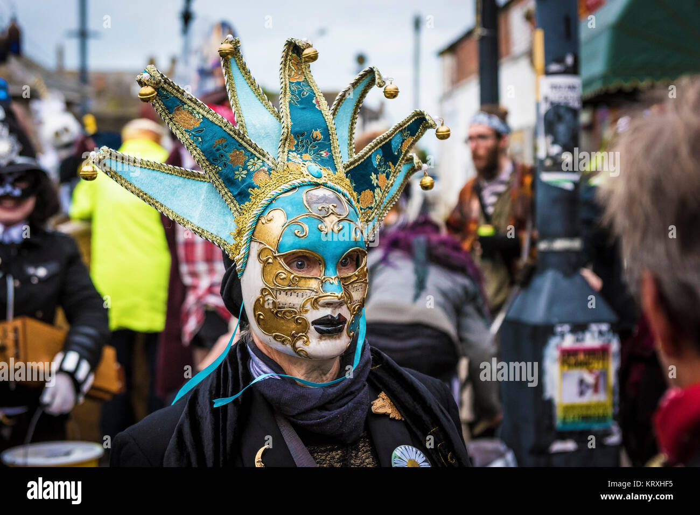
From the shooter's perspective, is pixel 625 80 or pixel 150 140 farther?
pixel 625 80

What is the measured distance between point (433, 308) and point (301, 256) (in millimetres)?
1701

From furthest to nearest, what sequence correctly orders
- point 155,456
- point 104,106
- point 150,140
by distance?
point 104,106 > point 150,140 > point 155,456

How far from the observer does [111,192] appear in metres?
5.41

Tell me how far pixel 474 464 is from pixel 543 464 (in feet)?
1.45

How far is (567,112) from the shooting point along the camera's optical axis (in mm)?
4766

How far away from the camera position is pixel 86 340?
3967 millimetres

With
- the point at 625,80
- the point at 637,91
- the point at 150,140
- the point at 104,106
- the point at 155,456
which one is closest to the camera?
the point at 155,456

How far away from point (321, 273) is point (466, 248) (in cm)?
416

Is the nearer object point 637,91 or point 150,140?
point 150,140

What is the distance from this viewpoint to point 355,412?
230 centimetres

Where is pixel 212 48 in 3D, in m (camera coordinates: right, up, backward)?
(-0.90, 1.37, -4.95)

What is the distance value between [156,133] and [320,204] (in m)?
3.94

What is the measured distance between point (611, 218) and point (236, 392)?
1227 mm

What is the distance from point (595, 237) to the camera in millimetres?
5637

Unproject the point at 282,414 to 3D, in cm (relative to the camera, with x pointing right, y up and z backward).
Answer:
(-21, -48, -229)

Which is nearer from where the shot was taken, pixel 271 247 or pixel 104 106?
pixel 271 247

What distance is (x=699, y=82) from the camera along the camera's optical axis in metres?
1.60

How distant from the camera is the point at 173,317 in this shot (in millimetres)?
4812

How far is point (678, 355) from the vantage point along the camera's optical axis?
60.9 inches

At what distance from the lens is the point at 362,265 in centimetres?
236

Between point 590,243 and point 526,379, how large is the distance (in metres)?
1.41

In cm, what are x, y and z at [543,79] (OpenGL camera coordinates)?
(123, 113, -479)
